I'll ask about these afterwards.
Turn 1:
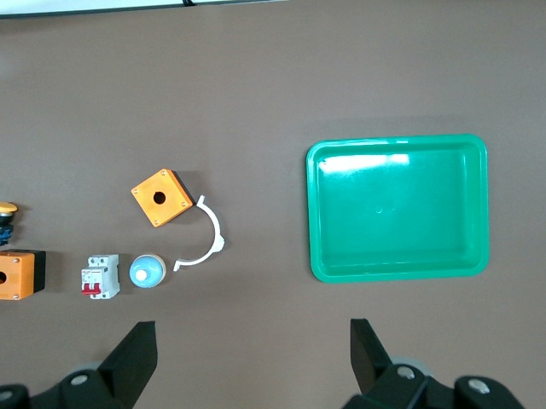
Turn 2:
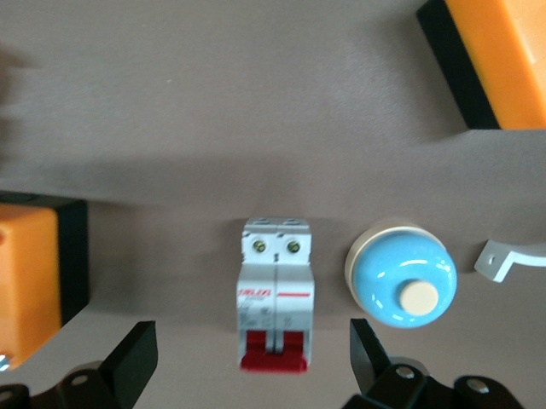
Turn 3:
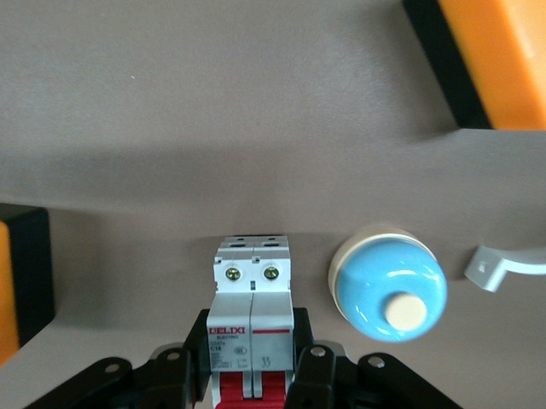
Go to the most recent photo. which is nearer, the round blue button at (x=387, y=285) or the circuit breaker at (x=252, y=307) circuit breaker
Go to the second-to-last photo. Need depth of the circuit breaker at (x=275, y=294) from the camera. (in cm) 15.4
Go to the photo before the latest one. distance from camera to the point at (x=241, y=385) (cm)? 24.1
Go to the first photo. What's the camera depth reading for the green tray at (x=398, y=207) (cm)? 63.3
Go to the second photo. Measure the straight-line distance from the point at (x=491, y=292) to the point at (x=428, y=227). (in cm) 6.6
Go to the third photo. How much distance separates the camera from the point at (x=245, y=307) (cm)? 14.3
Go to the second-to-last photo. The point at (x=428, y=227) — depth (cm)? 21.2
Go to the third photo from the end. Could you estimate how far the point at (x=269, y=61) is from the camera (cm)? 62.1
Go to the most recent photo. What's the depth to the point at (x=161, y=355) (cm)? 11.6
